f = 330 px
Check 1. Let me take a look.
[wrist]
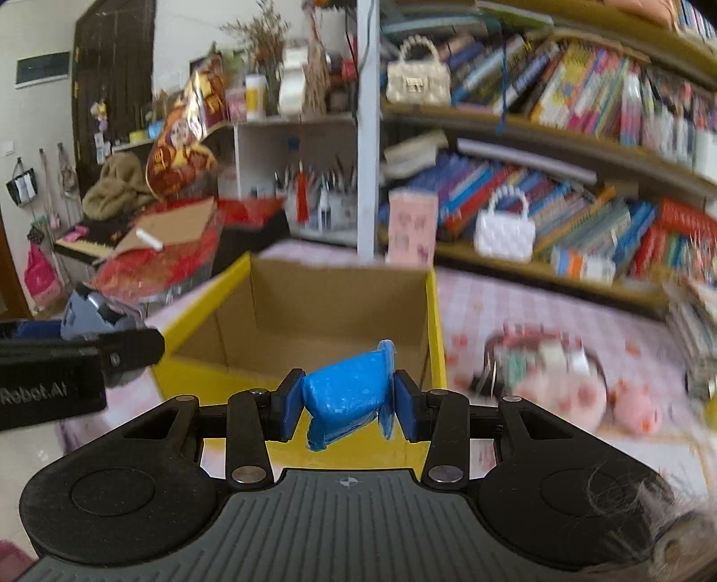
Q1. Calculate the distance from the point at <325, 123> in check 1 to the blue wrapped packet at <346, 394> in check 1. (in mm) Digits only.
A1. 1006

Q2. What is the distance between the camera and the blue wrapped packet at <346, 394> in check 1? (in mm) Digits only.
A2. 119

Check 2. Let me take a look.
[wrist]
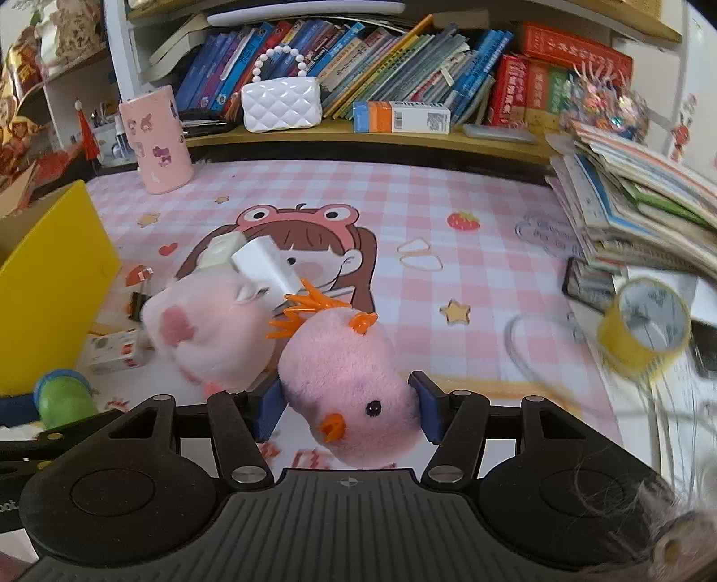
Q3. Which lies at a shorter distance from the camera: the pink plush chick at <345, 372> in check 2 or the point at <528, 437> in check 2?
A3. point at <528, 437> in check 2

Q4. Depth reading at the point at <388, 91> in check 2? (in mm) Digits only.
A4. 457

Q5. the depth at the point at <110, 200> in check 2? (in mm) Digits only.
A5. 464

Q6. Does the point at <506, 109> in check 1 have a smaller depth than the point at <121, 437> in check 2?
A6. no

